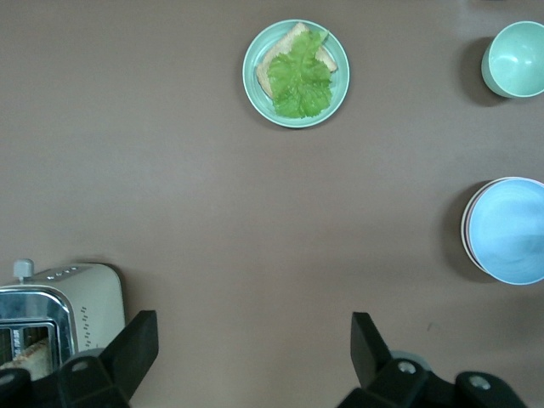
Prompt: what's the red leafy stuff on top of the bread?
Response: It's green, looks like lettuce

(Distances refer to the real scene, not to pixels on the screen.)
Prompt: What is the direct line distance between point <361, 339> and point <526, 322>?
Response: I get 29.1 inches.

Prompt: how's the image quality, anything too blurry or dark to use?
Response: It's evenly lit and reasonably sharp, with soft shadows and slightly muted colours.

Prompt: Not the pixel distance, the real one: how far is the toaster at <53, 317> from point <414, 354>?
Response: About 25.1 inches, straight-line.

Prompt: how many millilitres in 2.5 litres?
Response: 2.5 litres is 2500 millilitres.

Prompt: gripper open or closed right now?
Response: Open, fingers wide apart

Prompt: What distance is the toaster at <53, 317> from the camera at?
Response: The depth is 17.8 inches.

